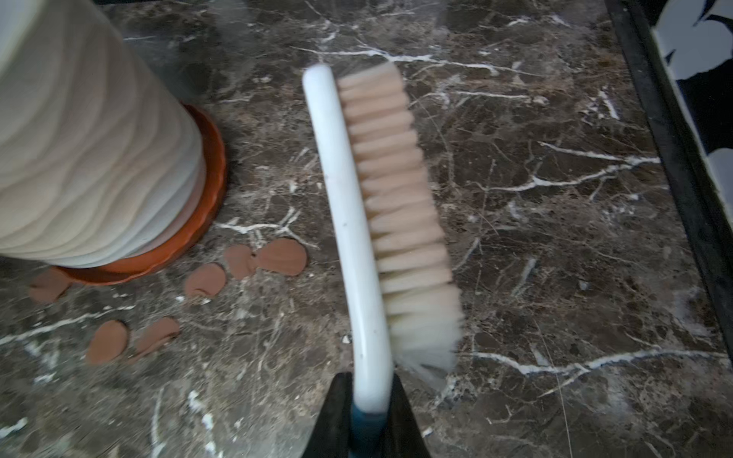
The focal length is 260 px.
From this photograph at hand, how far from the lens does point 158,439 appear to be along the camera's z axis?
22.7 cm

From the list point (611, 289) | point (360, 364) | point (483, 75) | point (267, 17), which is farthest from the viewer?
point (267, 17)

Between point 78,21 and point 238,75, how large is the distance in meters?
0.206

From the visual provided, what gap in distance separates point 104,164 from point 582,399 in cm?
41.4

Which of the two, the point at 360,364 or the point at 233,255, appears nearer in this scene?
the point at 360,364

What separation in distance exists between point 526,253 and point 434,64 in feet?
0.809

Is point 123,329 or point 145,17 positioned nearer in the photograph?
point 123,329

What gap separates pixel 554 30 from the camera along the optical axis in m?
0.332

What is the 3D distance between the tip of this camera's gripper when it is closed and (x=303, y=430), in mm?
171

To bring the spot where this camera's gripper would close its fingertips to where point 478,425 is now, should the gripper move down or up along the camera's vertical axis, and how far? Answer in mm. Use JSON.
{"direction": "down", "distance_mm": 95}

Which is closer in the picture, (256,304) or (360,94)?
(360,94)

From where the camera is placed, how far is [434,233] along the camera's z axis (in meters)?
0.077

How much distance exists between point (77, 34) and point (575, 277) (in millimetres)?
418

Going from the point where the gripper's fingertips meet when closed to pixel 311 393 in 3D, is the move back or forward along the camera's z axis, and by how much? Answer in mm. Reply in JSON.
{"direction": "forward", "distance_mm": 133}

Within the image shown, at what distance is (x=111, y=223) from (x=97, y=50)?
11.8 centimetres

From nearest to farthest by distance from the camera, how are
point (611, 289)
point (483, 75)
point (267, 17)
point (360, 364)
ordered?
point (360, 364)
point (611, 289)
point (483, 75)
point (267, 17)

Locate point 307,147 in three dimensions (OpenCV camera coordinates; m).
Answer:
(-0.066, -0.098, 0.309)

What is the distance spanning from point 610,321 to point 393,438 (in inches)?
10.73

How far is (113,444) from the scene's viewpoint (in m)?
0.229

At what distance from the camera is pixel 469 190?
0.275 metres

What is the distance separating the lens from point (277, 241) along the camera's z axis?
27.0cm

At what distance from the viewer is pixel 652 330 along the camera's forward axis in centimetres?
22.2

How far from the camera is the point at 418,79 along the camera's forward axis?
0.327 m

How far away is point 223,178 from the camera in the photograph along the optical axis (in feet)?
0.939

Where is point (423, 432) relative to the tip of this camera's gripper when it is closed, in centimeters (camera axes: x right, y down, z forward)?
(5.0, 10.1, 11.7)

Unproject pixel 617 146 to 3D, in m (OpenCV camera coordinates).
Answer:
(0.275, -0.090, 0.276)

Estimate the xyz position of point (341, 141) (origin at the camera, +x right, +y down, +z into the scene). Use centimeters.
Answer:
(-0.6, -2.5, 7.3)
